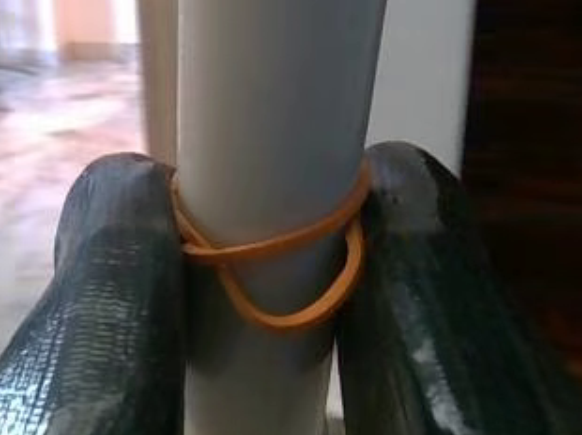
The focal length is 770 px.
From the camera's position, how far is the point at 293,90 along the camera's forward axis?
72 mm

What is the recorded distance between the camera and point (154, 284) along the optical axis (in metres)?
0.07

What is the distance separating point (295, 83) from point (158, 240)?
0.064 feet

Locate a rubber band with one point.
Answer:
[269, 259]

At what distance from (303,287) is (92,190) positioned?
2.5 centimetres

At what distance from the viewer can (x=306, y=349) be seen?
9.0cm

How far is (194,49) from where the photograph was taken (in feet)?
0.24

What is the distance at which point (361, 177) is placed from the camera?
83 mm

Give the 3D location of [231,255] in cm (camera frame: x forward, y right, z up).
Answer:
(7.5, -0.6, -0.4)

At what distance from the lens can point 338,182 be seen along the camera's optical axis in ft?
0.26

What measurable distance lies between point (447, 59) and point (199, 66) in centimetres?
93.9

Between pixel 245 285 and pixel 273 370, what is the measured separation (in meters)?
0.01

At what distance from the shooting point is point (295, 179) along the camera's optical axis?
0.08 metres

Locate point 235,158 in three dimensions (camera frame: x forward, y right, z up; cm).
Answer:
(7.5, -0.5, 0.6)

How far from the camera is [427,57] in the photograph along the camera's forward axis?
0.97 meters
